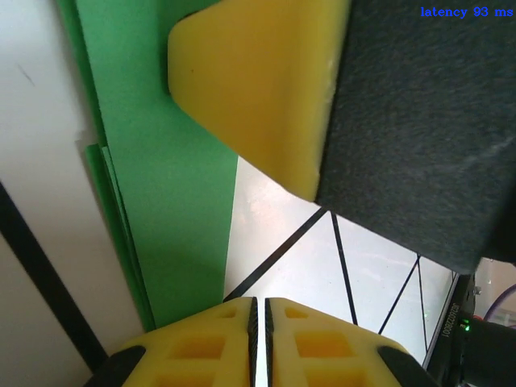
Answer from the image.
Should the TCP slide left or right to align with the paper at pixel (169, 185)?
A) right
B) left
B
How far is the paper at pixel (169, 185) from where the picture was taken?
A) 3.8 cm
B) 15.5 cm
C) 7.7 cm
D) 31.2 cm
C
